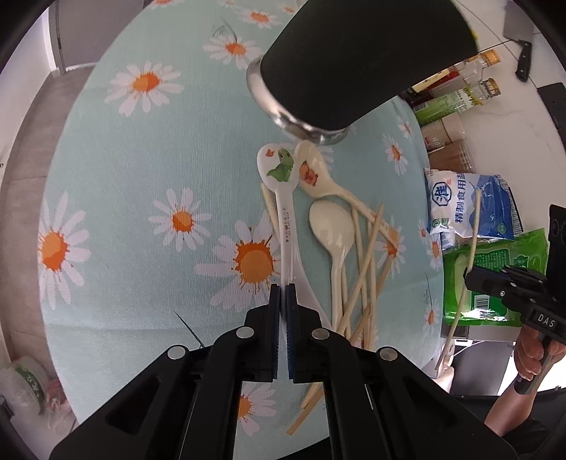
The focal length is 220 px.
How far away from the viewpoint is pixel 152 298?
0.342 ft

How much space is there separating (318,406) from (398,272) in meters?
0.162

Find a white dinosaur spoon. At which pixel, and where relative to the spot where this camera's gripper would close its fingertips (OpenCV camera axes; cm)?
(281, 170), offset (-0.1, -7.4, -0.6)

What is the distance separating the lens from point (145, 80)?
10.8 centimetres

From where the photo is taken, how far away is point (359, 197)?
19.7 centimetres

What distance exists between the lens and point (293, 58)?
116mm

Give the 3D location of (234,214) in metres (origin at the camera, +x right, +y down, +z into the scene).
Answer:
(-0.032, -0.014, 0.135)

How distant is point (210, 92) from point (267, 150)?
0.078 metres

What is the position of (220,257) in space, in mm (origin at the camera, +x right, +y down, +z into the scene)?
(-39, 13, 128)

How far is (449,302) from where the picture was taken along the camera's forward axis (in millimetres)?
281

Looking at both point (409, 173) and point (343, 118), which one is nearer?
point (343, 118)

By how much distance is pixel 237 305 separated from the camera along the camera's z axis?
12.9 cm

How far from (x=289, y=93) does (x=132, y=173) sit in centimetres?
12.4

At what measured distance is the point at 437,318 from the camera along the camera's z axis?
0.272 metres

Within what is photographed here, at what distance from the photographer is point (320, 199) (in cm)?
17.1

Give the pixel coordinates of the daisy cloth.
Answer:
[142,212]

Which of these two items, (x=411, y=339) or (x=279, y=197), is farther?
(x=411, y=339)

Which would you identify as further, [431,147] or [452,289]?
[431,147]

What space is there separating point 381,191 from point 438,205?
134 millimetres
